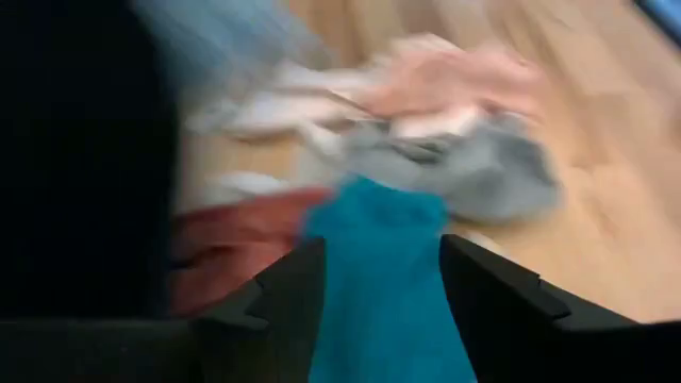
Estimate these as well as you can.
d(the spot at pixel 275,334, the spot at pixel 448,326) (cm): 17.7
the spot at pixel 275,334 vs the spot at pixel 444,265 nearer camera: spot at pixel 275,334
Euclidean distance the spot at pixel 444,265 to the spot at pixel 63,362 (cm): 8.6
foreground pick, the spot at pixel 448,326 vs the spot at pixel 491,345: spot at pixel 491,345
depth to the spot at pixel 486,363 (cm): 7.6
greater camera distance (the spot at pixel 452,263, the spot at pixel 63,362): spot at pixel 452,263
the spot at pixel 491,345 to the spot at pixel 486,363 straight line (cm): 0.6
